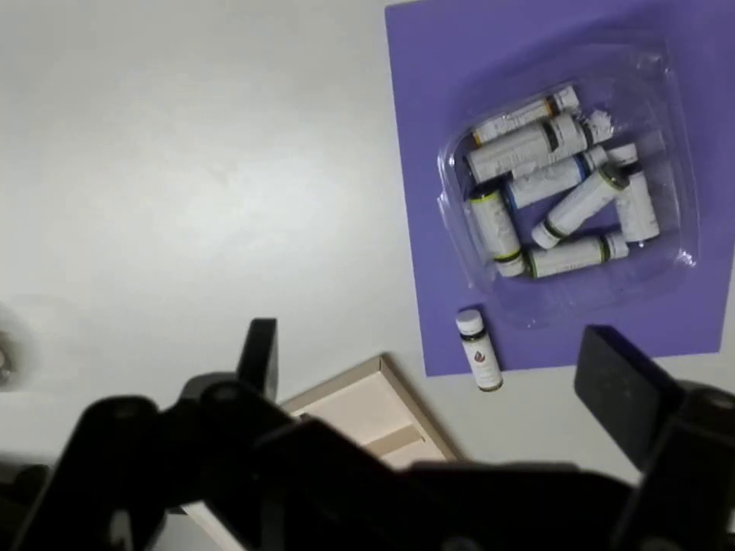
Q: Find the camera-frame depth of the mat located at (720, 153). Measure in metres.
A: Its depth is about 0.453m.
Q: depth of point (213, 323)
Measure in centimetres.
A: 53.2cm.
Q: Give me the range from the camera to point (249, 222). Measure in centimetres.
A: Somewhere near 48.8cm.
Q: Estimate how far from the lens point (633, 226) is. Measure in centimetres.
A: The camera is 44.2cm from point (633, 226).
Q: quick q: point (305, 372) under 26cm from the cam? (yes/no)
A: No
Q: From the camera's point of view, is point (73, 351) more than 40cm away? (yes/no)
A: Yes
